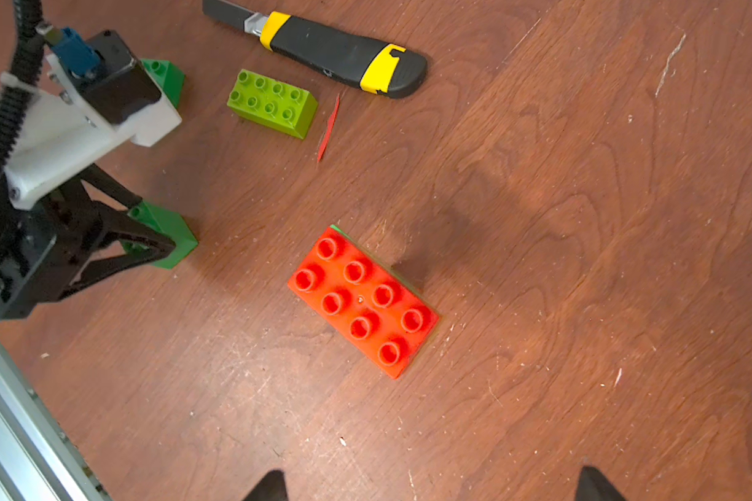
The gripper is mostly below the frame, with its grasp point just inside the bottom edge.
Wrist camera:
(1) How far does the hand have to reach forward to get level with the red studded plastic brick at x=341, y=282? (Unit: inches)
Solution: 3.7 inches
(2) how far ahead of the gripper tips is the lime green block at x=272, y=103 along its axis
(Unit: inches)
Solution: 10.7 inches
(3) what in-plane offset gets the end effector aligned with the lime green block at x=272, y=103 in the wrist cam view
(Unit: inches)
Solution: left 5.0 inches, up 1.8 inches
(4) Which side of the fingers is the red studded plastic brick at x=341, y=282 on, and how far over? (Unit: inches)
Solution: left 1.6 inches
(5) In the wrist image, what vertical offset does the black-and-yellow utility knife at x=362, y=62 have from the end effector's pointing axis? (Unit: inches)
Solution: up 2.8 inches
